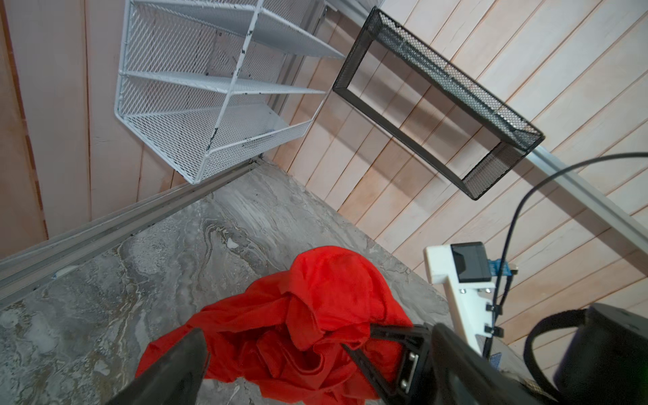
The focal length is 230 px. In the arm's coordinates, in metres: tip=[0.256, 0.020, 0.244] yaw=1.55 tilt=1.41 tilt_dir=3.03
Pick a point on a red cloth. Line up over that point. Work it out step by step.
Red cloth: pixel (275, 331)
Going straight down, the gripper lands: below the image
Error right in the image ≈ 0.019 m
Error up in the image ≈ 0.053 m
Image right, in the arm's axes = (cos(yaw), sin(yaw)) = (cos(1.55), sin(1.55)) = (0.021, 1.000)
Image up, in the arm's axes = (-sin(yaw), cos(yaw)) = (-1.000, 0.021)
Move = error right · image right + error up · image up = 0.019 · (0.021, 1.000) + 0.053 · (-1.000, 0.021) = (-0.053, 0.020) m
Goal = tip + move = (0.256, 0.020) + (-0.053, 0.020) = (0.203, 0.040) m
Distance to move = √((-0.053)² + 0.020²) = 0.057 m
Lined up to begin with (within 0.02 m)? 0.057 ≥ 0.02, so no
